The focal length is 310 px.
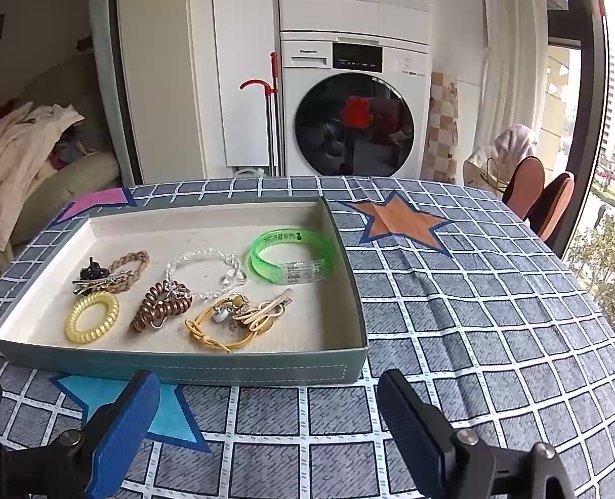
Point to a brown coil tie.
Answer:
[159, 307]

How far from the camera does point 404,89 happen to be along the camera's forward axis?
1105 millimetres

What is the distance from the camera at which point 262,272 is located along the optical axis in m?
0.264

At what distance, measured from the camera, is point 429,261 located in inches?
11.96

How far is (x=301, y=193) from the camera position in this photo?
0.434 metres

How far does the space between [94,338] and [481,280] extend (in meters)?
0.356

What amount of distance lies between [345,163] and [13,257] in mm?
1349

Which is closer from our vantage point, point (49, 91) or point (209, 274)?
point (209, 274)

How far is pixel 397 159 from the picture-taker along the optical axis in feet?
4.146

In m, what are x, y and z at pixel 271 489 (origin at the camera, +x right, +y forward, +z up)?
(-0.015, 0.124, -0.122)

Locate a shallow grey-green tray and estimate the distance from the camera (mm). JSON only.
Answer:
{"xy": [185, 368], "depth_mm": 162}

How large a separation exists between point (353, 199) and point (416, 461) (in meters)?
0.377

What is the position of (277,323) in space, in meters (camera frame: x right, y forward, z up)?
(-0.022, 0.224, -0.054)

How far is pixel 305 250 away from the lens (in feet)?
1.007

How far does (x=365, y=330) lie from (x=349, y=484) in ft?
0.294

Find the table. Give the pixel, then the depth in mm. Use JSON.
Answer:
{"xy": [478, 330], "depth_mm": 224}

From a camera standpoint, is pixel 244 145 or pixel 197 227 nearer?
pixel 197 227

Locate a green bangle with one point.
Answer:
[293,254]

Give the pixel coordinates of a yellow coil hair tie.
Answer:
(92,317)

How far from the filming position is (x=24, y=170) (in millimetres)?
697

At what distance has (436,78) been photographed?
3.645 feet

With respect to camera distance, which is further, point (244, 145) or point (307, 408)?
point (244, 145)

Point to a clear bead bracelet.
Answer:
(205,272)
